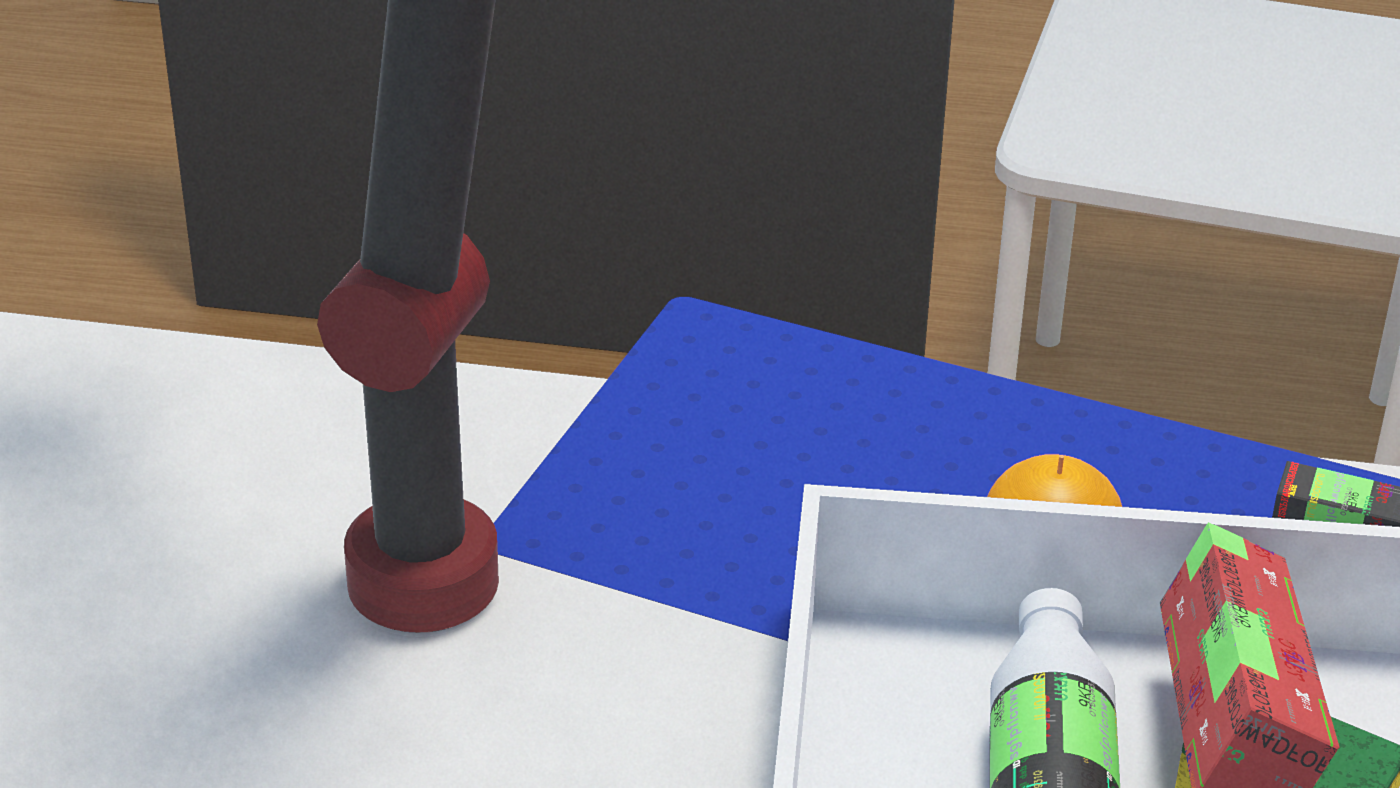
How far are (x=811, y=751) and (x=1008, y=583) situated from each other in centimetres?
13.6

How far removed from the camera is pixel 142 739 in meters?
1.16

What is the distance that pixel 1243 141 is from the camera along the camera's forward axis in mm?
2350

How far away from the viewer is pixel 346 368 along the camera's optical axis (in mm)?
1135

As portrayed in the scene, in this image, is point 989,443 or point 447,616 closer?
point 447,616

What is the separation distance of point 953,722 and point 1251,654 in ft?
0.57

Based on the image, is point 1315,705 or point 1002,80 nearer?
point 1315,705

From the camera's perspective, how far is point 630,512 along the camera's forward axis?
4.246 feet

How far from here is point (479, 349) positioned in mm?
2853

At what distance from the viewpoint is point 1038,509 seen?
1182mm

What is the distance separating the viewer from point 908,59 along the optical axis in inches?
101.06

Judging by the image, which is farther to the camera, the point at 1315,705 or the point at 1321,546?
the point at 1321,546

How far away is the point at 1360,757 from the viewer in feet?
3.60

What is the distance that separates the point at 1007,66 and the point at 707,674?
2327 mm

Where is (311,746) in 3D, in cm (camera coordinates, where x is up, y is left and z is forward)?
(-16.3, 18.0, 115.3)

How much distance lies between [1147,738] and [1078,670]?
0.229 ft

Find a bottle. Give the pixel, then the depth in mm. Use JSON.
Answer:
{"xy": [1053, 703], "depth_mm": 1096}

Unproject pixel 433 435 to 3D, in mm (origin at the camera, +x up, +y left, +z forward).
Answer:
(-19, 125, 1165)
